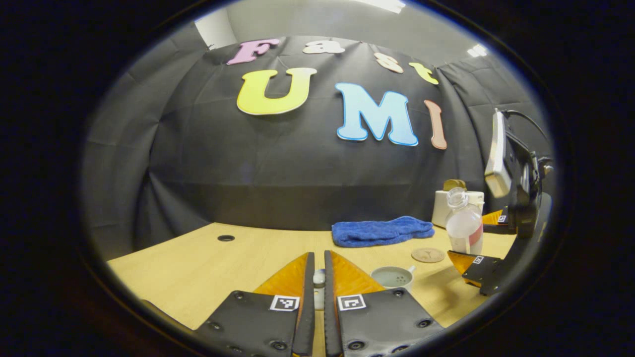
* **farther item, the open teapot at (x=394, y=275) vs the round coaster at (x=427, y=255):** round coaster
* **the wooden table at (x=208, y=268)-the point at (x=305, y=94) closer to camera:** wooden table at (x=208, y=268)
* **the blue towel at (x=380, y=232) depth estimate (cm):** 46
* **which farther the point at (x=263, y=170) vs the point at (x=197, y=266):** point at (x=263, y=170)
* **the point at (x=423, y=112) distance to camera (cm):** 61
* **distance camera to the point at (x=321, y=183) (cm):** 58
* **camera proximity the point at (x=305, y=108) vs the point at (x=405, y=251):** point at (x=405, y=251)
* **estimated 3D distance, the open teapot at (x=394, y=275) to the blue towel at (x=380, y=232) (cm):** 30
